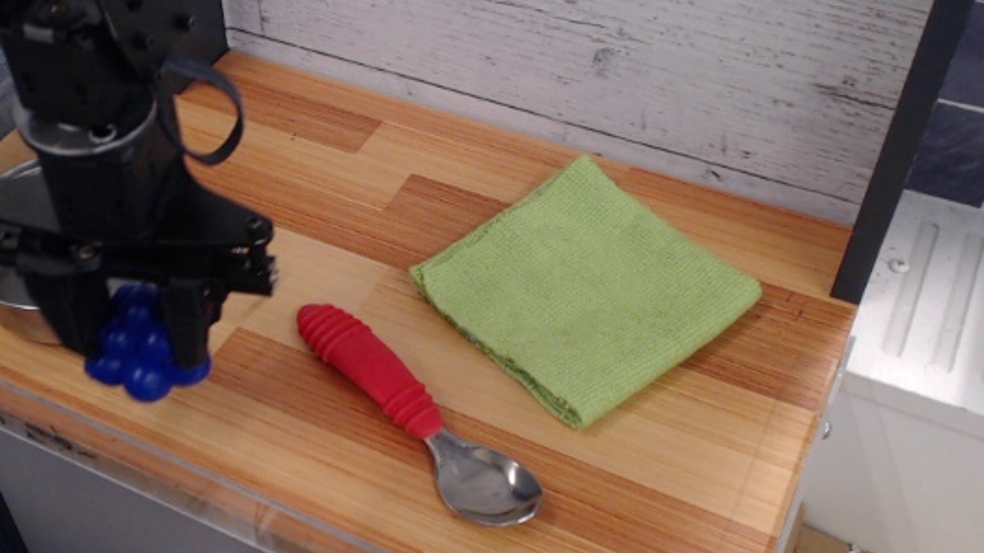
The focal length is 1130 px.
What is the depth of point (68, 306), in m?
0.38
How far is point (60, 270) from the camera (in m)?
0.37
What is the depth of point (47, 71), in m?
0.31
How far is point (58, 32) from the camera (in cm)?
29.5
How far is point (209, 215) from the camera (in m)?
0.36
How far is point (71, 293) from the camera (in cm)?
38.5
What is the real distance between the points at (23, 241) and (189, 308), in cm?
5.9
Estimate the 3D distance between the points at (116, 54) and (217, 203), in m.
0.07
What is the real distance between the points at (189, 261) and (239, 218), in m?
0.02
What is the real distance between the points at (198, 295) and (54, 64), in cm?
9.3
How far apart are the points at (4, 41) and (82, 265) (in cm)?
9.6
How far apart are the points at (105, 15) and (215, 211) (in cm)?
9.0
